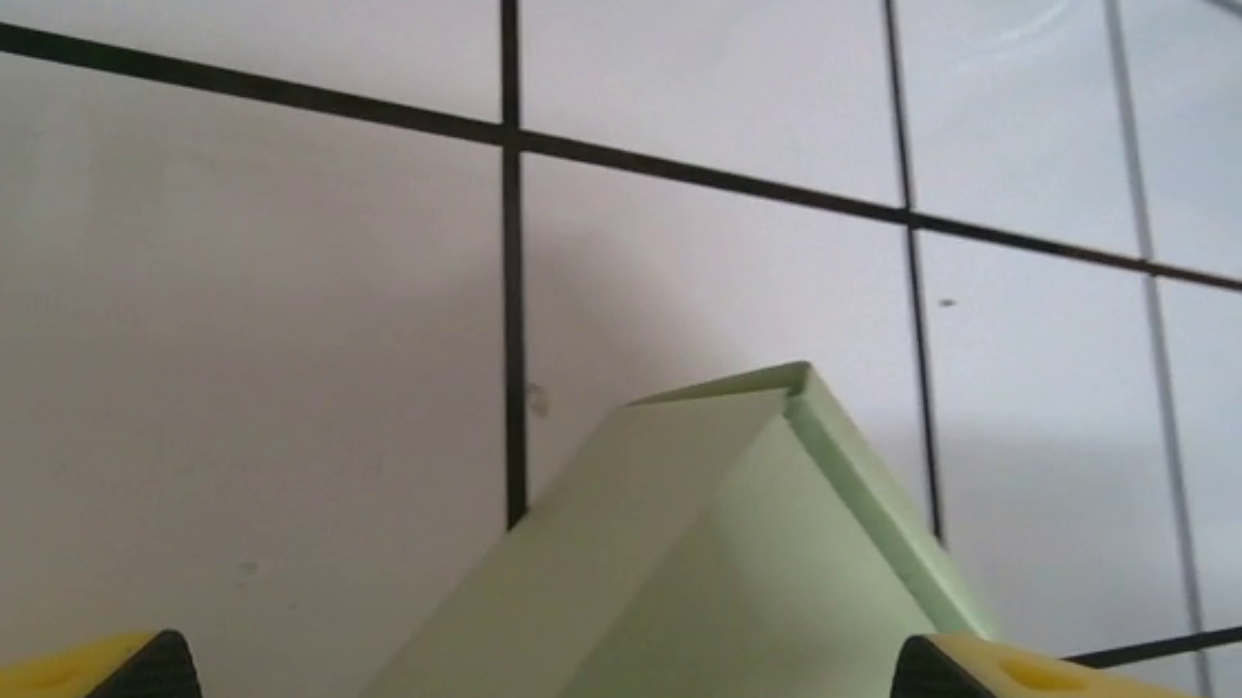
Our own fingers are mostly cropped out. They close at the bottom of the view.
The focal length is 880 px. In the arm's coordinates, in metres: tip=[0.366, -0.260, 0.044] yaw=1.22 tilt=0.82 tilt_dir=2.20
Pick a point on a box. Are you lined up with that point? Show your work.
Box: at (713, 575)
Spot straight below the gripper: (503, 663)
Gap right in the image ≈ 0.020 m
Gap up in the image ≈ 0.009 m
Image right, in the arm's axes = (cos(yaw), sin(yaw)) = (cos(1.22), sin(1.22)) = (0.344, 0.939)
Image up, in the arm's axes = (-sin(yaw), cos(yaw)) = (-0.939, 0.344)
Move = gap right · image right + gap up · image up = 0.020 · (0.344, 0.939) + 0.009 · (-0.939, 0.344) = (-0.002, 0.022) m
New position = tip + move = (0.366, -0.260) + (-0.002, 0.022) = (0.364, -0.238) m
Distance to move = √((-0.002)² + 0.022²) = 0.022 m
Lined up (within 0.02 m)? 0.022 ≥ 0.02, so no
